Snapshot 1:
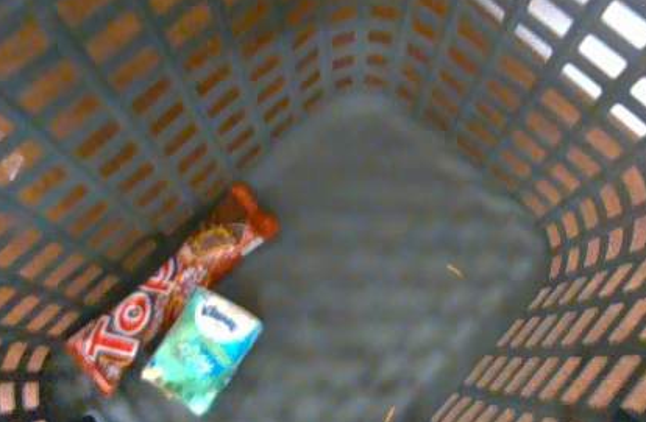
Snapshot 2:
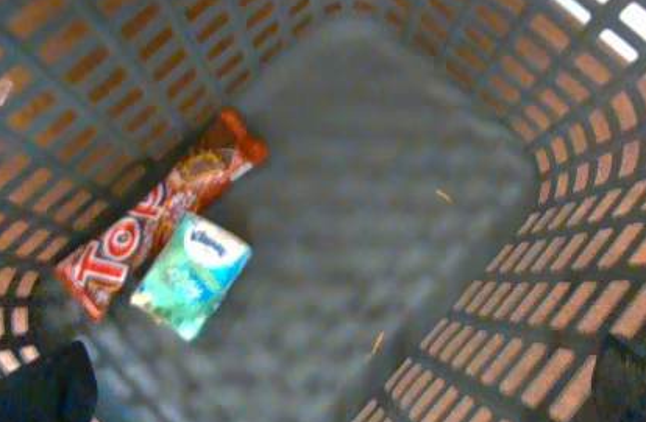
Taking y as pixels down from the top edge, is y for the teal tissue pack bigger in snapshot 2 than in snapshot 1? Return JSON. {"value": "no"}
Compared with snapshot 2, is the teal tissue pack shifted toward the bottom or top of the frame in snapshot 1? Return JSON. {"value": "bottom"}
